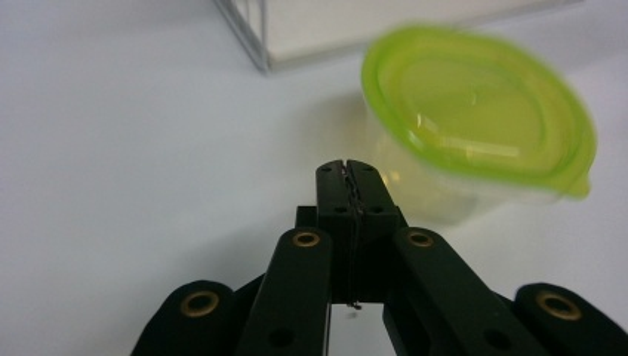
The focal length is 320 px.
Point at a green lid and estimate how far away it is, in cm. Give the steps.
Position in the image: (470, 101)
Edge pixels: (364, 85), (591, 127)
Apparent size = sqrt((591 - 364)**2 + (127 - 85)**2) = 231 px
Real size ~ 10.1 cm
Distance from the camera = focal length * real size / apparent size = 320 * 10.1 / 231 = 14.0 cm
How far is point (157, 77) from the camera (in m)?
0.21
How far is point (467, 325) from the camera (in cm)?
5.0
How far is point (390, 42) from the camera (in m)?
0.16
